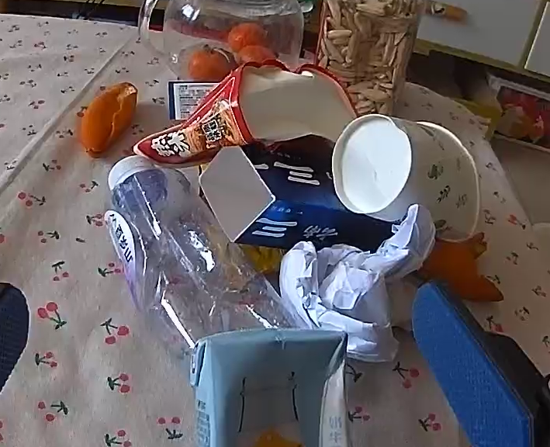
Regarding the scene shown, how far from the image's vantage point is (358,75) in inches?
16.23

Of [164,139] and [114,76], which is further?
[114,76]

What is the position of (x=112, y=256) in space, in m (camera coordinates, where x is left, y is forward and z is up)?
(0.095, 0.273, -0.021)

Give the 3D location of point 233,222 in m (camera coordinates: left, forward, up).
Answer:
(0.022, 0.254, 0.001)

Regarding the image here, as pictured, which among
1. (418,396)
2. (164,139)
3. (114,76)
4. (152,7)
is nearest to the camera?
(418,396)

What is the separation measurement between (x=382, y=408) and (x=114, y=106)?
0.288 m

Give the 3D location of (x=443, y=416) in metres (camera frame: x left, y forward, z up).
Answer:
(-0.090, 0.230, -0.104)

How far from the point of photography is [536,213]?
2.974 feet

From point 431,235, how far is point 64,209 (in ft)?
0.733

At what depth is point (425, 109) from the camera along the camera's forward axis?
0.468 m

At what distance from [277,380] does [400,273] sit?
92 millimetres

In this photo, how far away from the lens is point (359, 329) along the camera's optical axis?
0.195 meters

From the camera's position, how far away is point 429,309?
0.363 ft

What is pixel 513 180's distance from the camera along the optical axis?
97.8 cm

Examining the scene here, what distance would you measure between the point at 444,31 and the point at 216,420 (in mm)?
963

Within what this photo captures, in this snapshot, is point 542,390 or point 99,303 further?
point 99,303

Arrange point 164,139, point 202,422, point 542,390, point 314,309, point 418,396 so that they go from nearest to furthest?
point 542,390
point 202,422
point 314,309
point 418,396
point 164,139

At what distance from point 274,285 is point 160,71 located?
0.276 m

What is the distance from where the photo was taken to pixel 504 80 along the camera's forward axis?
100.5 centimetres

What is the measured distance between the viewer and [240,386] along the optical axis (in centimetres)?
14.5

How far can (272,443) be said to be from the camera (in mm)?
148

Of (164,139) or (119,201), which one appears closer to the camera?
(119,201)
